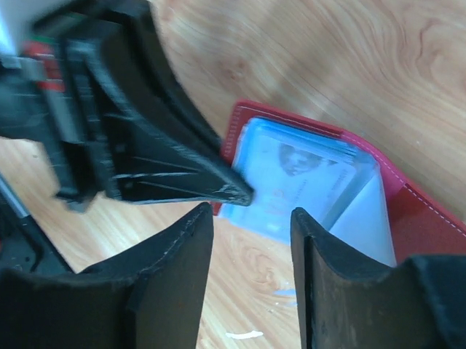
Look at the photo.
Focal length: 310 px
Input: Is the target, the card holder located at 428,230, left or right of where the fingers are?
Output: Right.
